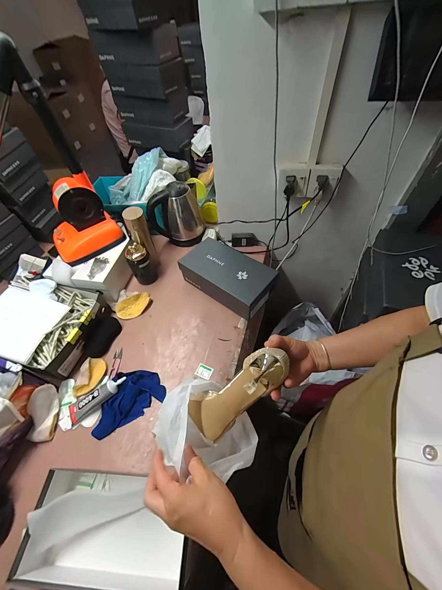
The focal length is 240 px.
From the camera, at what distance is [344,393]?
34.9 cm

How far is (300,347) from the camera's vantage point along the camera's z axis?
0.420 metres

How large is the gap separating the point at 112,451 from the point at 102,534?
148 millimetres

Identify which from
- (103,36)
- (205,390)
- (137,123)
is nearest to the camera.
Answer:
(205,390)

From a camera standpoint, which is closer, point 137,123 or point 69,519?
point 69,519

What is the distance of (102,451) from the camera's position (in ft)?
1.883

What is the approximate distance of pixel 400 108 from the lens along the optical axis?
490 mm

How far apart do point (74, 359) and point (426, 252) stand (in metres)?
1.024

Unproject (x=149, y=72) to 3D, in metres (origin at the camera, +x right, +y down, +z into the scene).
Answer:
(-0.271, -0.842, 0.895)

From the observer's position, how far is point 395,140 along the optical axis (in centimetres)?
56.6

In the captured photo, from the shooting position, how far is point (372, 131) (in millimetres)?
547

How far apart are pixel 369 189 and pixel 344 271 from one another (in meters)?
0.369

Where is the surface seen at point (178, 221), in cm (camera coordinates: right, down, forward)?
(-16.3, -28.7, 91.9)

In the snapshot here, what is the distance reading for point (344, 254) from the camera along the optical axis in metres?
0.931

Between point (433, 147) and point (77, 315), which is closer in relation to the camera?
point (433, 147)

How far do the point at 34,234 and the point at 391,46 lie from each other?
1218 millimetres

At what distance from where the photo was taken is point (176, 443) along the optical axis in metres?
0.334

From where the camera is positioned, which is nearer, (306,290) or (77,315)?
(77,315)

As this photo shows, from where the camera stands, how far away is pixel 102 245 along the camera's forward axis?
801 mm

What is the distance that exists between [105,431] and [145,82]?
122.6 cm

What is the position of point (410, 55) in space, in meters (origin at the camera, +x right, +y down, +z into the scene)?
(0.354, -0.445, 0.441)

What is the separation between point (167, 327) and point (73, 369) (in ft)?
0.956

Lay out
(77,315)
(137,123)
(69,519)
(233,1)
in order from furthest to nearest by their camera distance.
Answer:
(137,123), (77,315), (233,1), (69,519)
